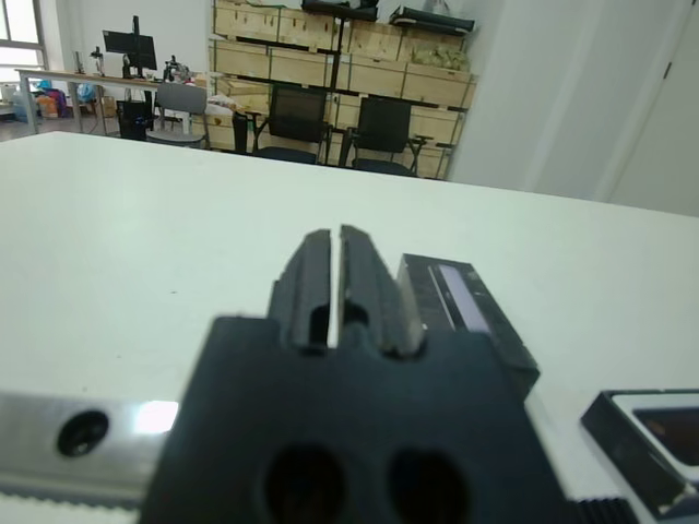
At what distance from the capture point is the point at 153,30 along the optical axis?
2.992 m

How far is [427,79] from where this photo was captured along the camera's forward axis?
2.484 m

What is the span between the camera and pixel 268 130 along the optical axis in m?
2.616

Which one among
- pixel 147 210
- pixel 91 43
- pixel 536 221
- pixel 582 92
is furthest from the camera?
pixel 91 43

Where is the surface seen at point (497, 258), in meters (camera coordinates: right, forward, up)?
(0.173, 0.339, 0.006)

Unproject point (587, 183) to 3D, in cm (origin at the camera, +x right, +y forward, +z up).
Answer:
(174.6, 219.9, 55.4)

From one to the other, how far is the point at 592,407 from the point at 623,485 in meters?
0.033

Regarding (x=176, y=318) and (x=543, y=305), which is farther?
(x=543, y=305)

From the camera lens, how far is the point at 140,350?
163 mm

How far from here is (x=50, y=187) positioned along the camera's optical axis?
0.346 metres

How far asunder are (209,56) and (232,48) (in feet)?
0.682

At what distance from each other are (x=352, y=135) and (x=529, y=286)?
2455mm

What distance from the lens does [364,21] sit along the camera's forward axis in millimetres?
2436

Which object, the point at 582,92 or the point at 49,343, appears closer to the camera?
the point at 49,343

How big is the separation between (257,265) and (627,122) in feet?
9.083

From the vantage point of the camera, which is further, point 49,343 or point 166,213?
point 166,213

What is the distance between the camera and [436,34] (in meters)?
2.531

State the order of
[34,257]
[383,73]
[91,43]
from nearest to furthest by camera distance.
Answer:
[34,257]
[383,73]
[91,43]

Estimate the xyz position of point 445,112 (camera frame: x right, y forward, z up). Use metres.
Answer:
(0.888, 2.562, 1.206)

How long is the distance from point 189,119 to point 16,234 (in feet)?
8.907

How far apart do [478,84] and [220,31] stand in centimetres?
204.0

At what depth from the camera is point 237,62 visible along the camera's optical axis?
102.46 inches

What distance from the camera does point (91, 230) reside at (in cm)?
27.0
